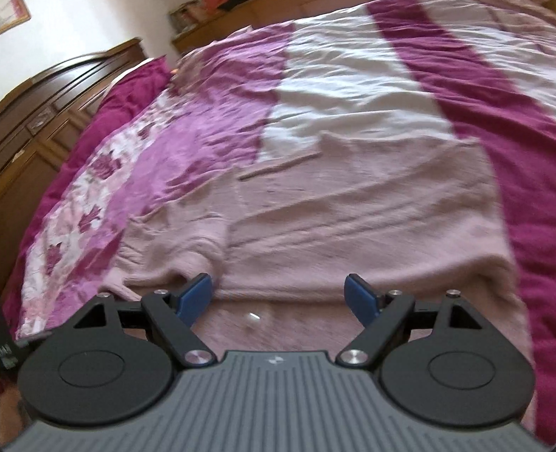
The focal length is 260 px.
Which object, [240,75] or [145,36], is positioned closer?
[240,75]

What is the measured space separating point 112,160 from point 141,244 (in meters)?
0.543

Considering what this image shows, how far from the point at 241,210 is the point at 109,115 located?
0.892 meters

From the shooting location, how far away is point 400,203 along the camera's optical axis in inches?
9.15

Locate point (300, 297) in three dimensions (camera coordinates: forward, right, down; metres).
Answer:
(0.218, 0.019, 0.060)

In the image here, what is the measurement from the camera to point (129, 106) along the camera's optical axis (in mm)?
901

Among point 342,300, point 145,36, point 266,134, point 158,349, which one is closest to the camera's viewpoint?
point 158,349

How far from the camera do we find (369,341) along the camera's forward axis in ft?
0.209

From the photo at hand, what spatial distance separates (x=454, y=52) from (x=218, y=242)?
1.915ft

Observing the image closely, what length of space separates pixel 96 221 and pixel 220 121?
397mm

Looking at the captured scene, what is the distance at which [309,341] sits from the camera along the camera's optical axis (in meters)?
0.193

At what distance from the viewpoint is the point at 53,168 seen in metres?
0.831

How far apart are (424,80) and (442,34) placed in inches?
11.73

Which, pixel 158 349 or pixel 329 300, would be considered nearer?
pixel 158 349

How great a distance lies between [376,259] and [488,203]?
0.124 m

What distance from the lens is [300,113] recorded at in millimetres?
434

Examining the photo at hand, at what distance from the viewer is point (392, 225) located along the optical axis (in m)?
0.223

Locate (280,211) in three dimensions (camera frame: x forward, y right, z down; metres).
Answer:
(0.287, 0.002, -0.016)

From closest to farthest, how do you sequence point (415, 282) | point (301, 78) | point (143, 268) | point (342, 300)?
point (415, 282)
point (342, 300)
point (143, 268)
point (301, 78)

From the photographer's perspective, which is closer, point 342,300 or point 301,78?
point 342,300

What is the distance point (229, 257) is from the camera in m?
0.284

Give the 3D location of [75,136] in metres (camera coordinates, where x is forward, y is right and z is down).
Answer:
(0.943, -0.979, -0.418)

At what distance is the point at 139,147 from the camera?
78.7cm
